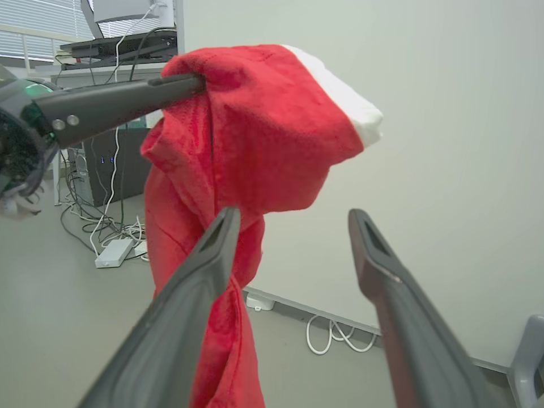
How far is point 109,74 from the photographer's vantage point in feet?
3.995

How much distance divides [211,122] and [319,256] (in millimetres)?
656

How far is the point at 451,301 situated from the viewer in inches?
24.19

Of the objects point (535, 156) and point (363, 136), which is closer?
point (363, 136)

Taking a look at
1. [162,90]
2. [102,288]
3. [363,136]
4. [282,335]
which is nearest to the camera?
[363,136]

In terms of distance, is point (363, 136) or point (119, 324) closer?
point (363, 136)

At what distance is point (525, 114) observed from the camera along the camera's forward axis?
460 mm

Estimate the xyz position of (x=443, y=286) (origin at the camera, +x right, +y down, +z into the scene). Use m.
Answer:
(0.403, 0.195, 0.615)

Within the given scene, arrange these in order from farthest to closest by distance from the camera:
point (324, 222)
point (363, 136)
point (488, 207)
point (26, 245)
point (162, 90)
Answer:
point (26, 245)
point (324, 222)
point (488, 207)
point (162, 90)
point (363, 136)

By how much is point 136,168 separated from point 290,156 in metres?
2.235

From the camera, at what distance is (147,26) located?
3.834ft

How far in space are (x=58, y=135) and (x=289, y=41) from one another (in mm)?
630

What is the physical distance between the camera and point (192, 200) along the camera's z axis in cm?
15.0

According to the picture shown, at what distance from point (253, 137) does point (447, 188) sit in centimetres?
57.1

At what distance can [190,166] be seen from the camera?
0.460 ft

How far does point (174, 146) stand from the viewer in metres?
0.134

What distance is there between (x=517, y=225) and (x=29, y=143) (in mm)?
718

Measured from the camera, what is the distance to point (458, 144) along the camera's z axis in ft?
1.729

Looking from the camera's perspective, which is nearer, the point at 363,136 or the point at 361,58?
the point at 363,136

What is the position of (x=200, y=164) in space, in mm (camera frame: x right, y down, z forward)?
(-36, -20, 145)

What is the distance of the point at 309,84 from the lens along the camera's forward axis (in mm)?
133

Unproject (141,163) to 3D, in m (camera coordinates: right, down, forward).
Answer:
(-0.962, -0.300, 2.130)

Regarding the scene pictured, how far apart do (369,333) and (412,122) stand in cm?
61.8
